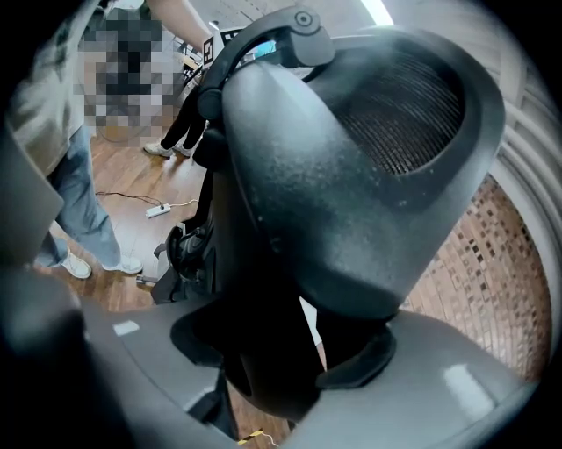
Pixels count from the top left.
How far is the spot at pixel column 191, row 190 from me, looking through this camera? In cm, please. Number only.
118.4
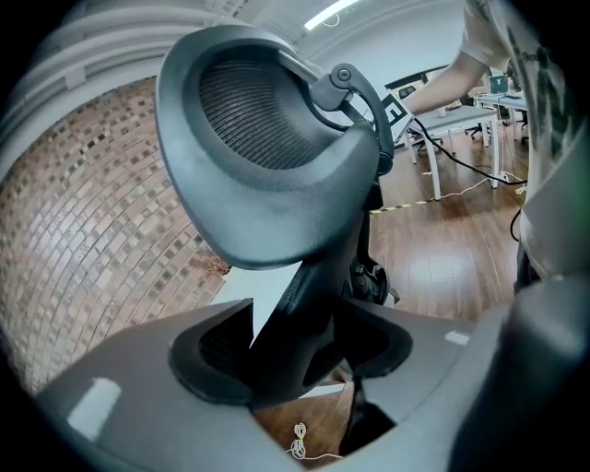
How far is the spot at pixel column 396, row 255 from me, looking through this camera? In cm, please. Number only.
103.4
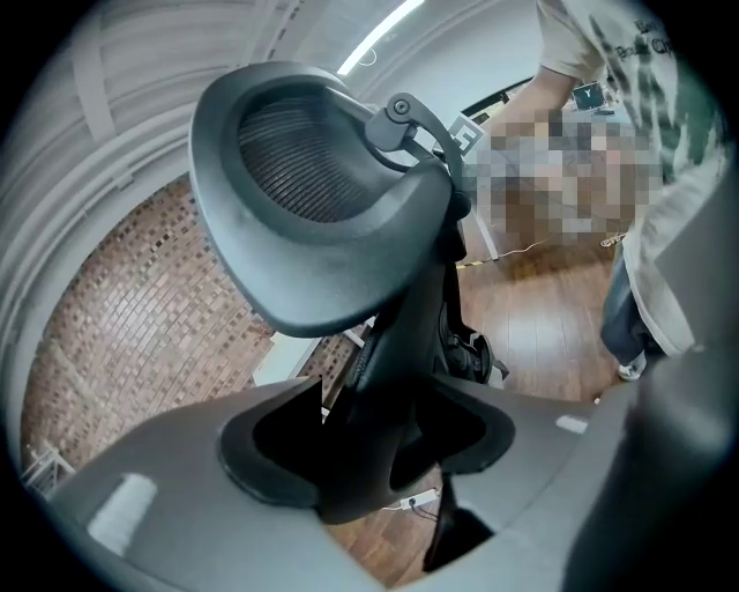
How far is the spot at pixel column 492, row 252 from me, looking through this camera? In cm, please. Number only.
134.3
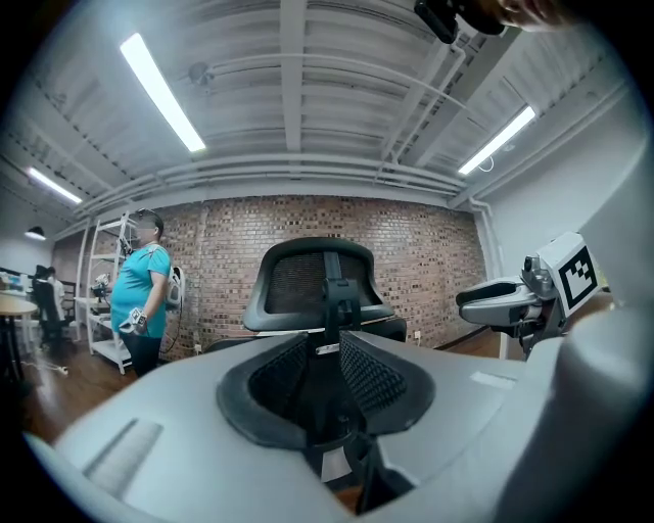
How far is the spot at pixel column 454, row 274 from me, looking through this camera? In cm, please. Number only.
211.4
